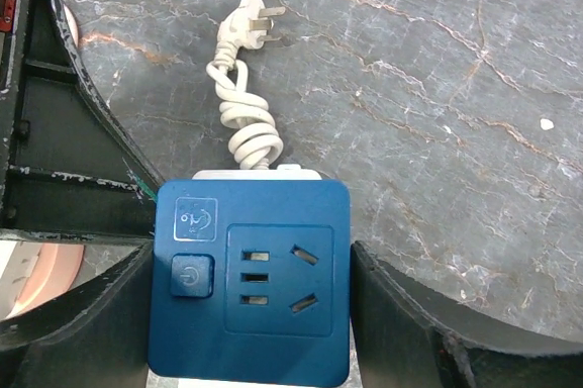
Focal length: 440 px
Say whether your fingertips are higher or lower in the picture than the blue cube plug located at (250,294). higher
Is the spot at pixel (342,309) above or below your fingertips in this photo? below
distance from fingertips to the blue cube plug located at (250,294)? 2.7 cm
